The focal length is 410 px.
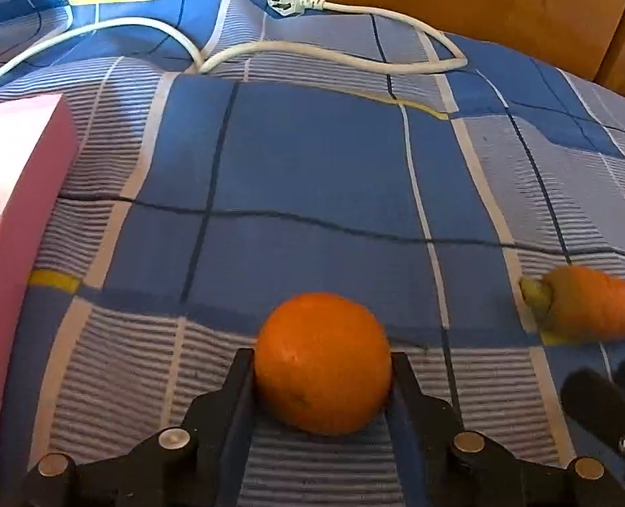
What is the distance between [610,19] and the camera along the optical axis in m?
0.312

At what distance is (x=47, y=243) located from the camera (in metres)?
0.140

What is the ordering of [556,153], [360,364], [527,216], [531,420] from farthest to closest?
[556,153] → [527,216] → [531,420] → [360,364]

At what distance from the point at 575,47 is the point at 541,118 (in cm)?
20.1

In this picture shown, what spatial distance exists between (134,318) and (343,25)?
0.269 meters

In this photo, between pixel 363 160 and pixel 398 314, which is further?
pixel 363 160

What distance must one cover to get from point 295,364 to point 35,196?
120 mm

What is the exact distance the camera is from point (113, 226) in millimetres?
152

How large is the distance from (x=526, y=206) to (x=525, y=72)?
0.634 ft

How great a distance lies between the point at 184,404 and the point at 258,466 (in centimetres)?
2.9

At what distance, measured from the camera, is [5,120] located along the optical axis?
146 mm

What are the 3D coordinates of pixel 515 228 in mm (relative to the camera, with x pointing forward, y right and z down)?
(183, 99, -12)

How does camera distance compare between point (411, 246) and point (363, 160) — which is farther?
point (363, 160)

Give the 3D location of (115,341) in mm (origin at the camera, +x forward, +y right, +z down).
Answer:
(121, -65, 29)

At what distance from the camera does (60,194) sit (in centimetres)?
15.9

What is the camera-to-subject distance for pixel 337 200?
6.89 inches

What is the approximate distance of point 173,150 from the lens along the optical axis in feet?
0.594

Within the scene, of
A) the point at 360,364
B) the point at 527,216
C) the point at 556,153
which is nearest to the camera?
the point at 360,364

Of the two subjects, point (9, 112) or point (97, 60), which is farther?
point (97, 60)

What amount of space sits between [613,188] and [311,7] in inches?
11.30

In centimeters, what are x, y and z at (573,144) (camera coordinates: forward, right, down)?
(24.9, 19.2, -8.1)

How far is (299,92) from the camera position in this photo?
0.693ft

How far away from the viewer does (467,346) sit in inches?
5.49
